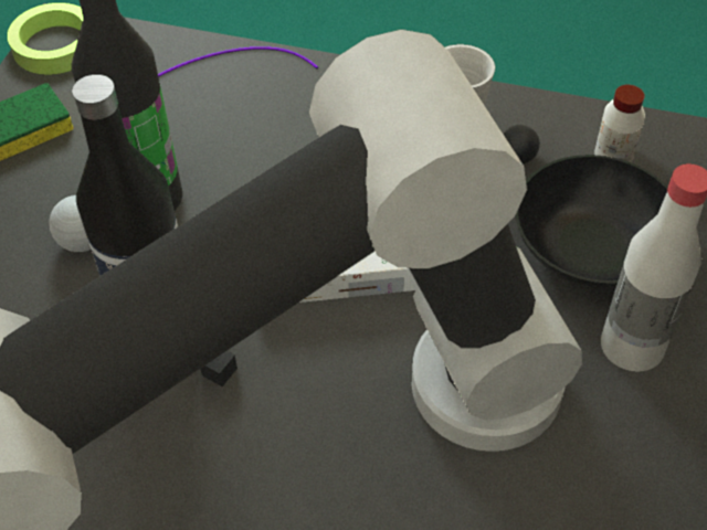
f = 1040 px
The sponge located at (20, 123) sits 114.0 cm from the camera.
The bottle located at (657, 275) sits 85.5 cm from the camera.
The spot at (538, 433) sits 91.3 cm from the camera.
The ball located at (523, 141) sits 109.6 cm from the camera.
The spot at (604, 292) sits 102.1 cm from the camera.
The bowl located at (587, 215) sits 107.6 cm from the camera.
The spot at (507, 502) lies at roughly 88.4 cm from the camera.
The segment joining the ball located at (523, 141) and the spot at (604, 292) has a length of 18.7 cm.
